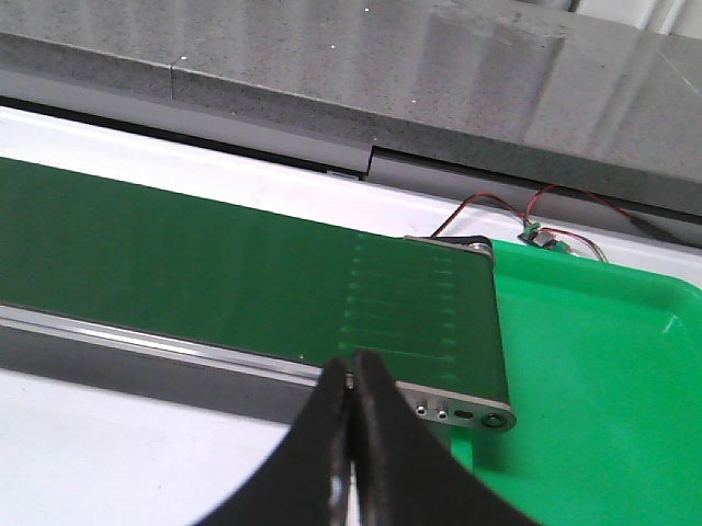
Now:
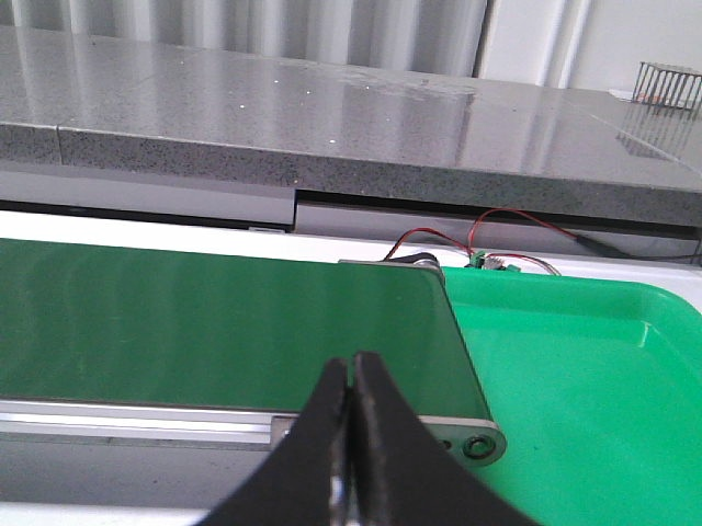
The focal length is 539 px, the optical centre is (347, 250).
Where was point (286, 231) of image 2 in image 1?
[360, 178]
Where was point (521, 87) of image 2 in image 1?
[619, 30]
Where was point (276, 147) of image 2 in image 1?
[362, 105]
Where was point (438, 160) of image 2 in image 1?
[511, 133]
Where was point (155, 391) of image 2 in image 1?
[258, 341]
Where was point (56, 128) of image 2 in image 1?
[170, 68]
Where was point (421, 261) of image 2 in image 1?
[476, 245]
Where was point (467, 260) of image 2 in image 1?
[522, 228]
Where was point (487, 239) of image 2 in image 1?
[545, 208]
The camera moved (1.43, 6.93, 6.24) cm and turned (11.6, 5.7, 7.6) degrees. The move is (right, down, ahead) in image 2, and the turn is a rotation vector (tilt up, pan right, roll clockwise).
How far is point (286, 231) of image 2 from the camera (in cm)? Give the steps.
Match in image 1: (360, 178)
Lens distortion: small
With the camera's turn undone = (360, 178) rotated by (-11.6, -5.7, -7.6) degrees = (304, 290)
Shift in y = 290 - 231 = 59 px
Pixels from centre = 290 - 250 = 40 px
Depth = (focal length * move down - pixels from centre * move ahead) / shift = (539 * 6.93 - 40 * 6.24) / 59 = (3735.27 - 249.6) / 59 = 3485.67 / 59 = 59.1 cm
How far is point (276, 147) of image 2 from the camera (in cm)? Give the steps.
Match in image 1: (362, 105)
Lens distortion: small
With the camera's turn undone = (362, 105) rotated by (-11.6, -5.7, -7.6) degrees = (297, 220)
Shift in y = 220 - 147 = 73 px
Pixels from centre = 220 - 250 = -30 px
Depth = (focal length * move down - pixels from centre * move ahead) / shift = (539 * 6.93 - (-30) * 6.24) / 73 = (3735.27 - (-187.2)) / 73 = 3922.47 / 73 = 53.7 cm
